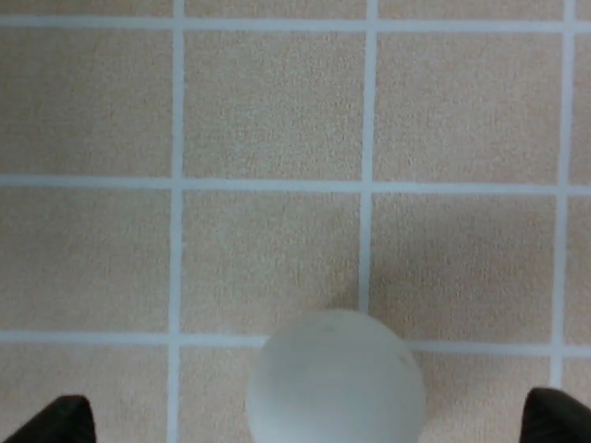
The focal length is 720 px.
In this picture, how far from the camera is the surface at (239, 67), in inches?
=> Roughly 7.1 in.
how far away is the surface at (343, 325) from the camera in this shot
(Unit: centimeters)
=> Somewhere near 15.2 cm.
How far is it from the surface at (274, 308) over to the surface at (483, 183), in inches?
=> 2.4 in or so.
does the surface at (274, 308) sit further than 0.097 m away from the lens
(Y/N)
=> Y.
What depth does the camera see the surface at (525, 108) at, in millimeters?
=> 179 mm.
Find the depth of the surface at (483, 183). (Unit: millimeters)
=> 179 mm.
